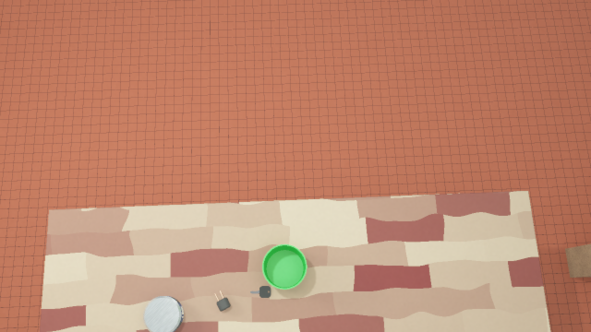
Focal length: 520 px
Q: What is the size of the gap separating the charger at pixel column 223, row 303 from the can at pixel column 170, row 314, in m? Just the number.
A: 0.077
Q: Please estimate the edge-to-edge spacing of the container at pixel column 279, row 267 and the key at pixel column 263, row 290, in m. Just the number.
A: 0.008
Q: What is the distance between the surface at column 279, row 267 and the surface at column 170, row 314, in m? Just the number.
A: 0.264
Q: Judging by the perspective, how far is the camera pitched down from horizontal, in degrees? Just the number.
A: 75
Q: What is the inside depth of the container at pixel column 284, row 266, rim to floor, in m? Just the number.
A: 0.074
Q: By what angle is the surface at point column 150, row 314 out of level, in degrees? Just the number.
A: 0
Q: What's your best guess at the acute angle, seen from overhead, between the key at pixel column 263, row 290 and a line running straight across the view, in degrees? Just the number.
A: 1
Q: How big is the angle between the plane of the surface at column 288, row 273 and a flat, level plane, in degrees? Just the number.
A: 0
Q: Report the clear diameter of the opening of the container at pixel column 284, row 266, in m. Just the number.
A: 0.093
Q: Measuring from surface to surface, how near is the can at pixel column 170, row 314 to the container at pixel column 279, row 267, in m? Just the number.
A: 0.202
